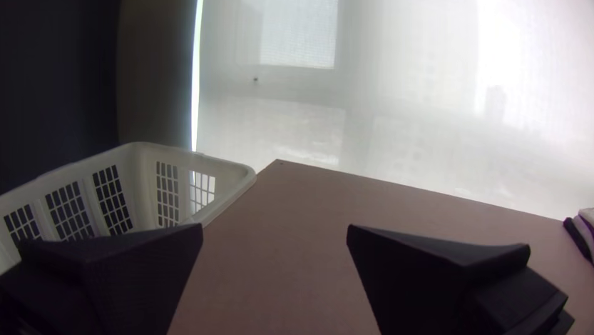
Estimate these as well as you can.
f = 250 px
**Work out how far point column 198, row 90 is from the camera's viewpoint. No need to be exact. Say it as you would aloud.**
Seven hundred sixty-three millimetres

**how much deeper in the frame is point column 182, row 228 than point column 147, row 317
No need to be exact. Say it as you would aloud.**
Twenty-nine millimetres

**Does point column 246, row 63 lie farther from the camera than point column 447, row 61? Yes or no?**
Yes

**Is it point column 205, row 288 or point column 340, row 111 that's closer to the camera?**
Point column 205, row 288

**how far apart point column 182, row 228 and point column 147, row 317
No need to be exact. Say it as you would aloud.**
Thirty-seven millimetres

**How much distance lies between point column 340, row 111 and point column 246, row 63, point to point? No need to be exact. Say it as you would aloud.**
Three hundred fourteen millimetres

